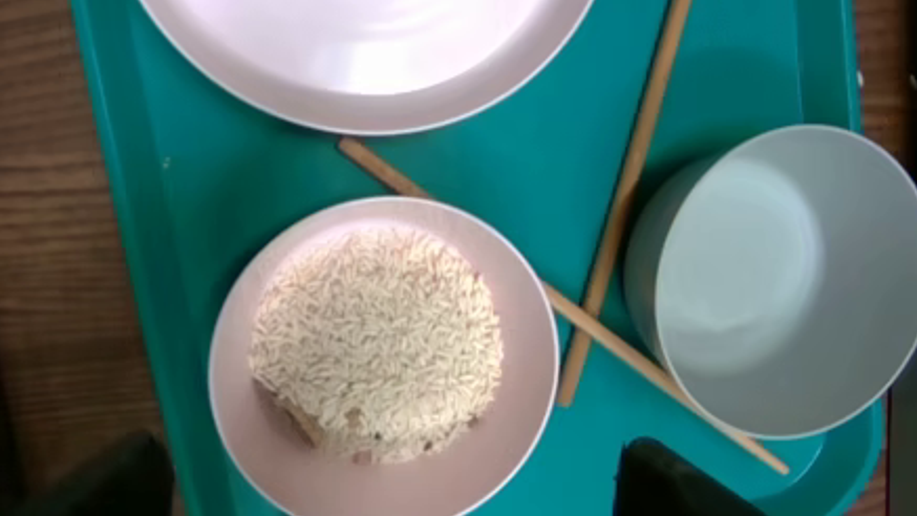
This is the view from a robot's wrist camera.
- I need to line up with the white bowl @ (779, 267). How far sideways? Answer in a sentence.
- Measured sideways from the fingers, the position of the white bowl @ (779, 267) is 16.9 centimetres right.
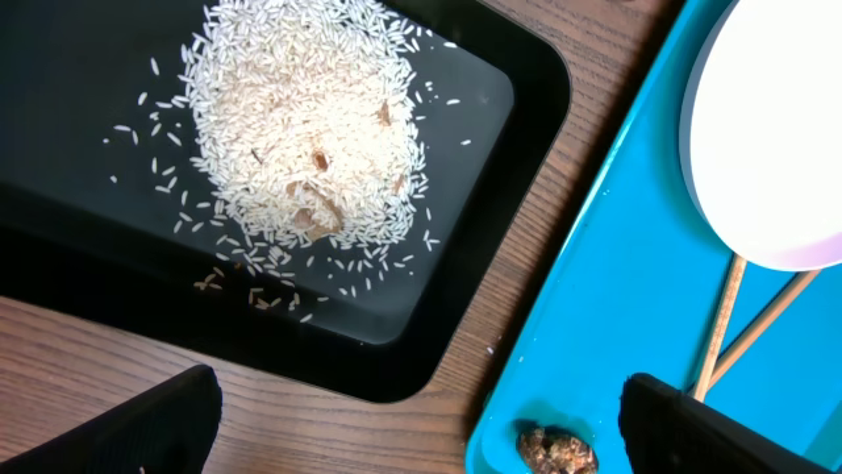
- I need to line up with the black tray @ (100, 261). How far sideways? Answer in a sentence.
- Measured sideways from the fingers, the position of the black tray is 15.6 centimetres left.
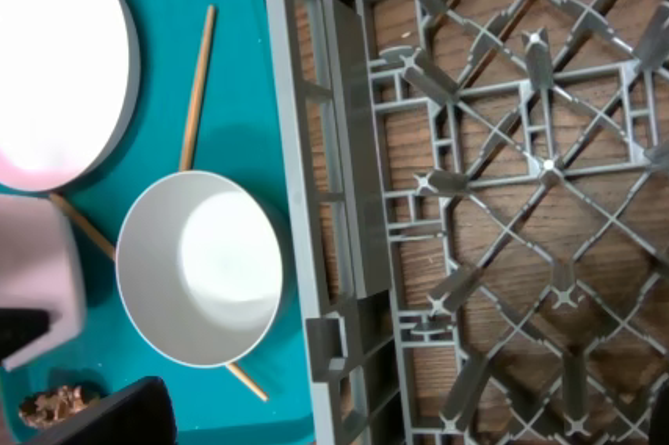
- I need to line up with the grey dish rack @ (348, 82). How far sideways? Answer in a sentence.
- Measured sideways from the fingers, the position of the grey dish rack is 3.4 centimetres left.
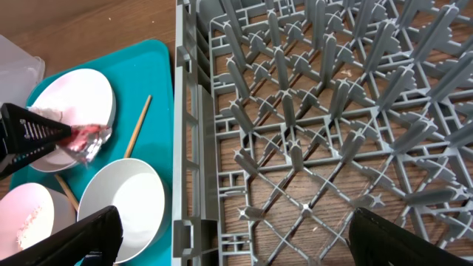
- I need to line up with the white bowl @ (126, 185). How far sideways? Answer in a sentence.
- Measured sideways from the fingers, the position of the white bowl @ (126, 185) is 15.4 centimetres left.
